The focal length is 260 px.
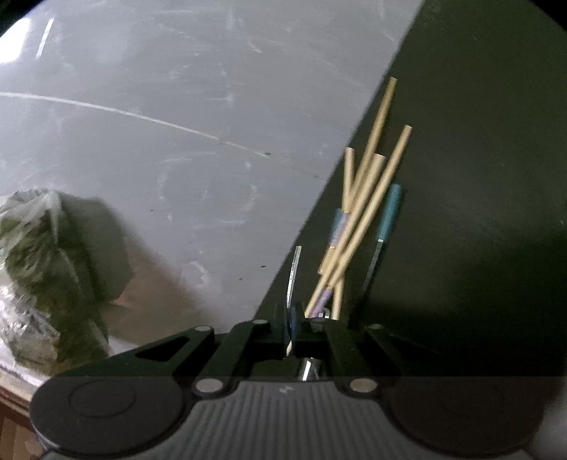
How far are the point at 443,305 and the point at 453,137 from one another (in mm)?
123

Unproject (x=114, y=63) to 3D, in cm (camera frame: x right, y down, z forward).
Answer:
(-19.4, -20.6, 19.7)

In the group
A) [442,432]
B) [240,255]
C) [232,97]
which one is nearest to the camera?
[442,432]

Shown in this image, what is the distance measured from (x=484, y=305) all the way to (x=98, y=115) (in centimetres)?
40.0

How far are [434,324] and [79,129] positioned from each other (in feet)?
1.34

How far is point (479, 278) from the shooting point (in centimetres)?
12.1

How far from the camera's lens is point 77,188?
0.27 metres

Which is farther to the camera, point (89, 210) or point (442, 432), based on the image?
point (89, 210)

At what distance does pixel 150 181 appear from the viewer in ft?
0.95

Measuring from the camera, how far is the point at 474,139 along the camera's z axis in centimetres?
13.9

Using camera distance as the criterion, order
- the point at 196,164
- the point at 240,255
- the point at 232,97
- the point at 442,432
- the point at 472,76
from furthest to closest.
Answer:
the point at 240,255 > the point at 196,164 > the point at 232,97 > the point at 472,76 > the point at 442,432

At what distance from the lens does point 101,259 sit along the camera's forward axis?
33.2 centimetres

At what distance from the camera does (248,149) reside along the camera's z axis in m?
0.29

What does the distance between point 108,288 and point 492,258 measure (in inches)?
19.21

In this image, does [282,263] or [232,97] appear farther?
[282,263]

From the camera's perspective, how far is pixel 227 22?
0.20 metres

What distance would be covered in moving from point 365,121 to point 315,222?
143mm

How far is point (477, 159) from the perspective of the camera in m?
0.14

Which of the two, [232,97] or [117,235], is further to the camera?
[117,235]

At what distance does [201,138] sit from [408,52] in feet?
0.87

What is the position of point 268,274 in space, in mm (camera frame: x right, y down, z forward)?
(-27, 49, 405)

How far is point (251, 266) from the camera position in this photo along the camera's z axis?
15.40 inches

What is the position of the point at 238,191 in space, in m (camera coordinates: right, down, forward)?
(-0.059, -0.065, 0.322)
